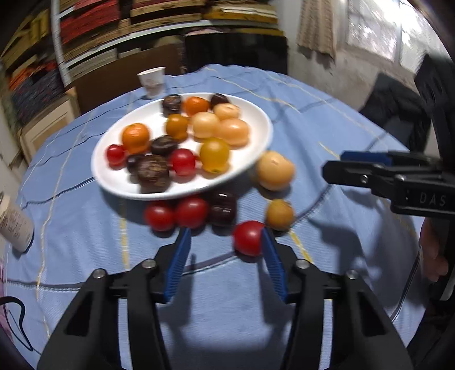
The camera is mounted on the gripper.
Input: If they were matching objects, which would take up fewer pixels in this wrist-camera shot, the dark fruit seen at column 223, row 208 or the paper cup?
A) the paper cup
B) the dark fruit
Output: A) the paper cup
Input: Suppose the picture is spun 180°: on which side of the paper cup does the small yellow fruit seen at column 280, row 215 land, right or left?
A) right
B) left
Output: B) left
Input: Suppose the paper cup and a cup placed at the exact middle of the image trade positions. Which way does the paper cup travel, right or left?
A) left
B) right
Output: B) right
